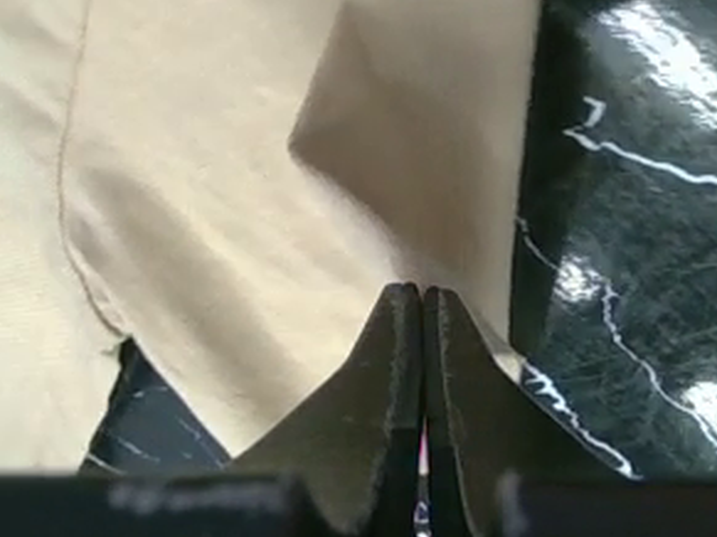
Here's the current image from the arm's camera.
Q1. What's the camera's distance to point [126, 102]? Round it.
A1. 22 cm

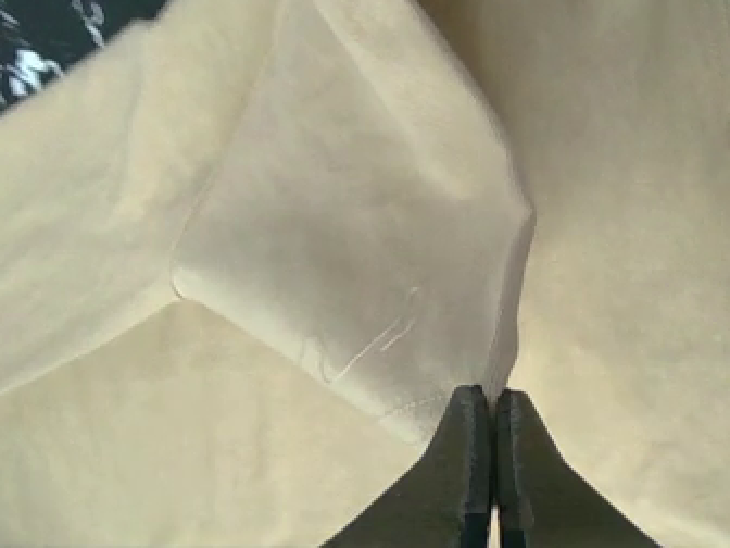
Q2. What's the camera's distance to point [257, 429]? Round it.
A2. 40 cm

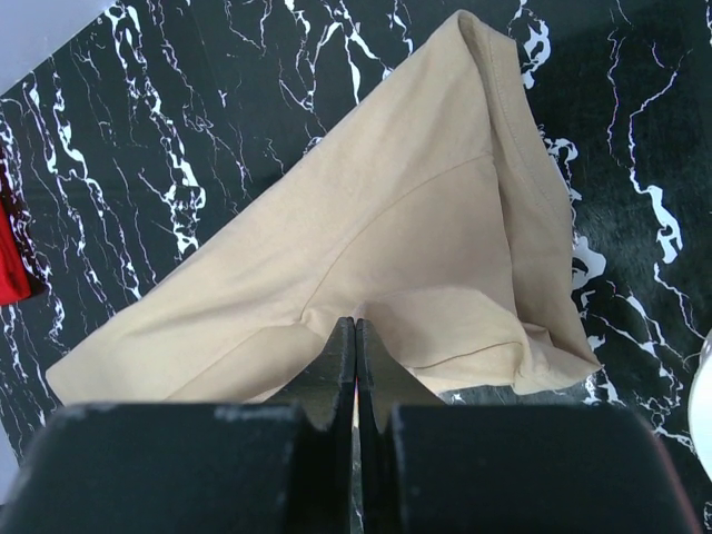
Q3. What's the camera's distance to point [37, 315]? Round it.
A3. 58 cm

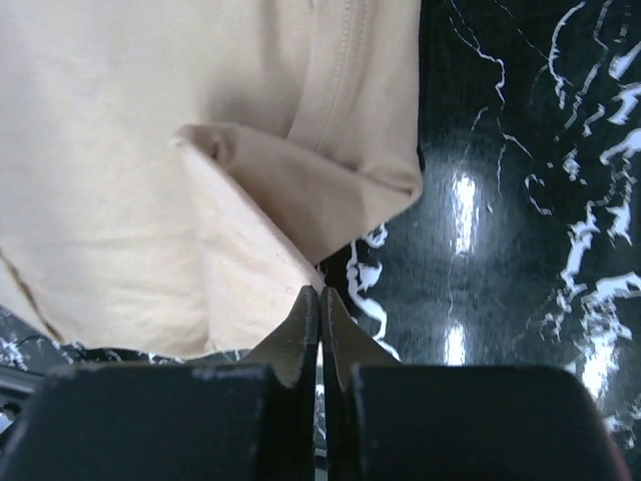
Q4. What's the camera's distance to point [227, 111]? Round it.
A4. 23 cm

